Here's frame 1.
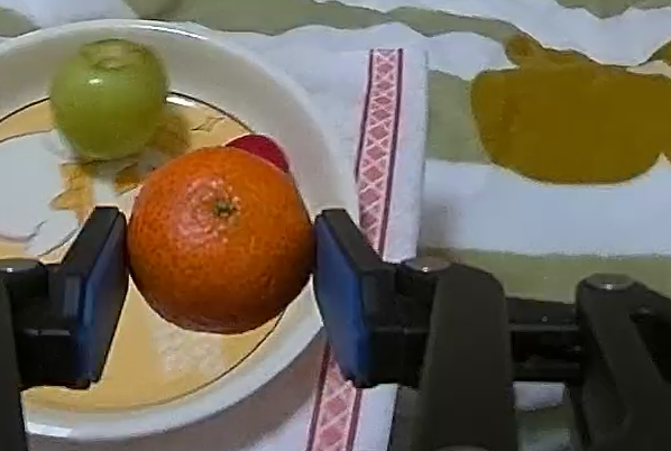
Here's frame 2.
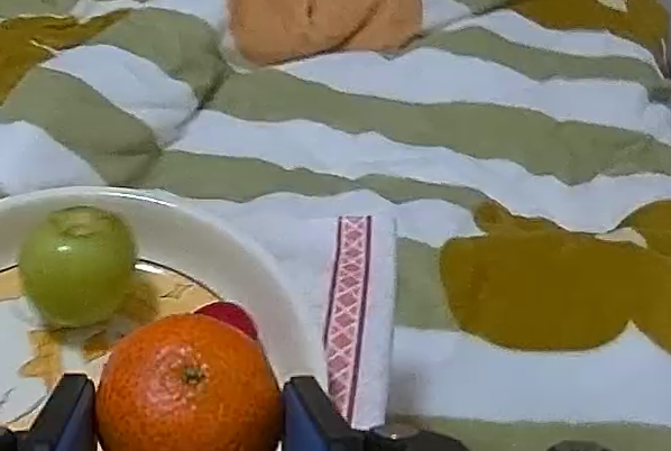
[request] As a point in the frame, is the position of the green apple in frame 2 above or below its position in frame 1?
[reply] Below
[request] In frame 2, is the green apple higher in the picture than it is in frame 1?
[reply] No
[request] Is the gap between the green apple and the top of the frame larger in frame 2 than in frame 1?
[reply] Yes
